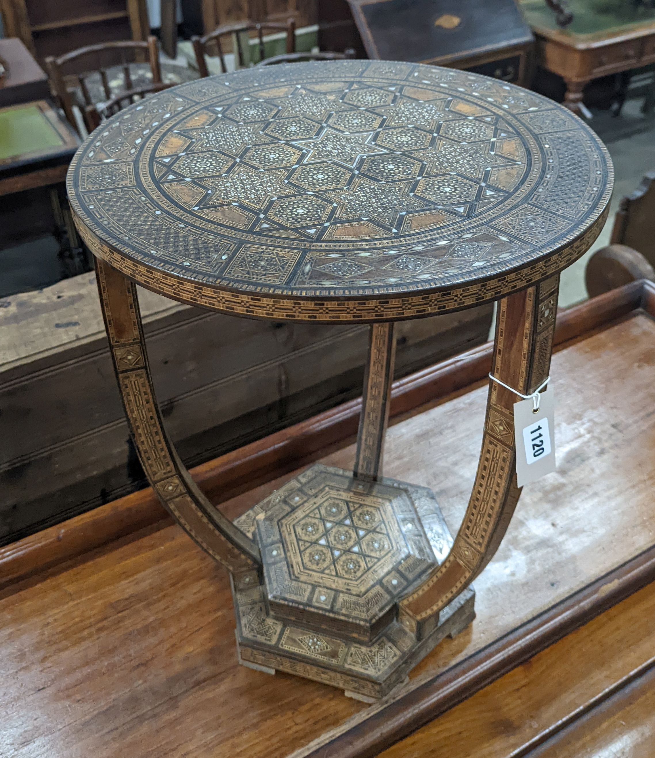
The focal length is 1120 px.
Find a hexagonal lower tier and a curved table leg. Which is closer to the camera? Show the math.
Hexagonal lower tier: pixel (330, 621), depth ≈ 118.6 cm
Curved table leg: pixel (496, 450), depth ≈ 102.5 cm
Compare the depths: 102.5 < 118.6
Closer to the camera: curved table leg
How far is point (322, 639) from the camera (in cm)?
119.7
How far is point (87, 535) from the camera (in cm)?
133.4
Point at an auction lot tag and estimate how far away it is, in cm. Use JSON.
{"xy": [534, 438], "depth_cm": 99.6}
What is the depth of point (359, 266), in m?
0.893
